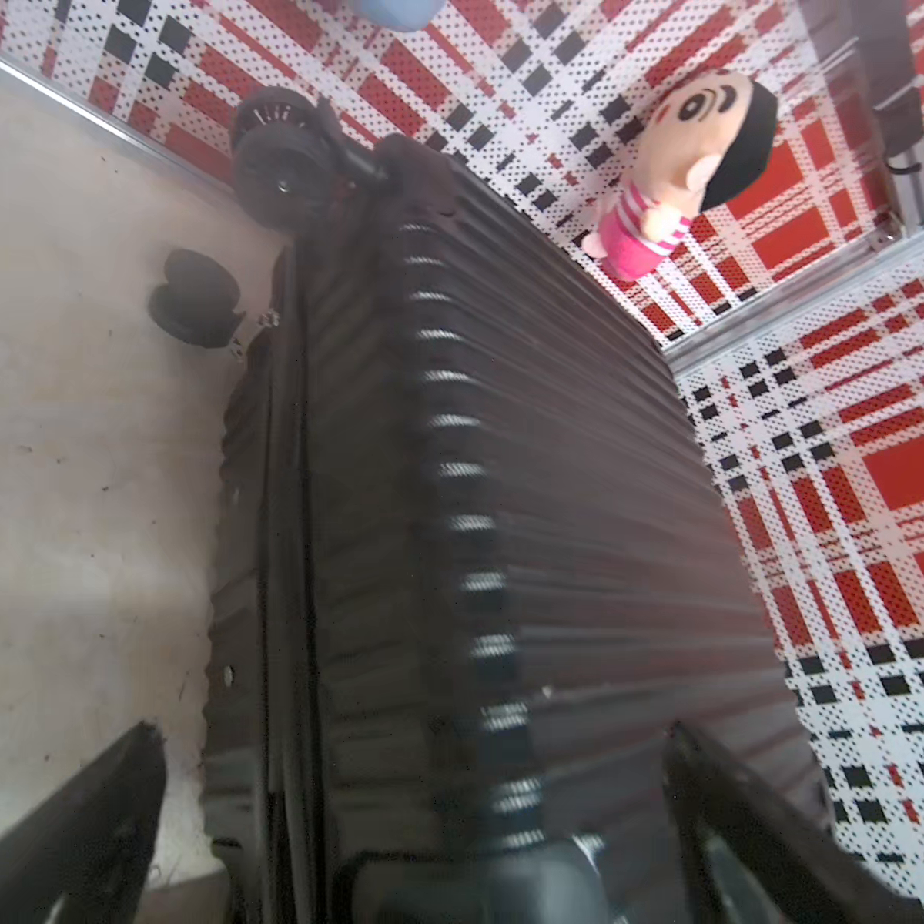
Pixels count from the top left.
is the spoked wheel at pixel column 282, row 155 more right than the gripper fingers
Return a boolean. false
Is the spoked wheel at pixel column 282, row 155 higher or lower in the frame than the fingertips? higher
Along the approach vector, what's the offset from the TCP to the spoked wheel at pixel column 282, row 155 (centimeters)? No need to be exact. around 23 centimeters
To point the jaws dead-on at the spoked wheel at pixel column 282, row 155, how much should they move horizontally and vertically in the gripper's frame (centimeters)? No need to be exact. left 6 centimeters and up 10 centimeters
